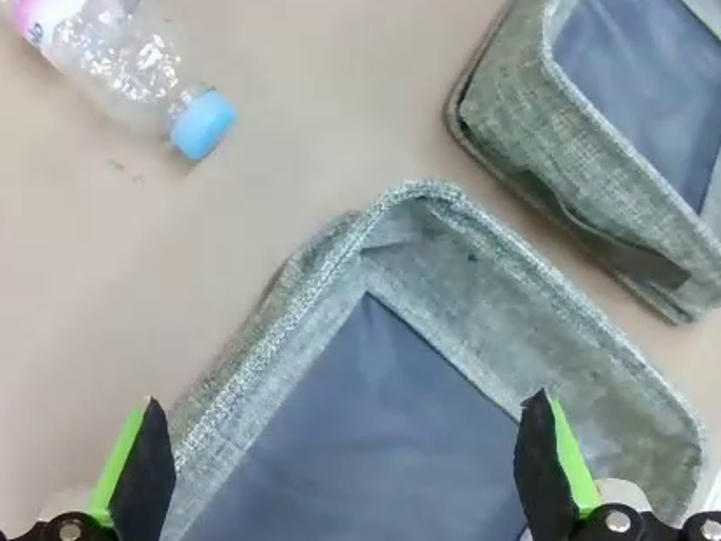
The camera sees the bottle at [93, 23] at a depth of 25.7 centimetres.
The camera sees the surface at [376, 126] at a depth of 33.9 centimetres.
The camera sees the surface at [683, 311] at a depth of 37.4 centimetres.
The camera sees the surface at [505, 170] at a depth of 34.5 centimetres.
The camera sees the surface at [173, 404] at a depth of 28.6 centimetres.
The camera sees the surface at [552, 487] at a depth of 11.7 centimetres.
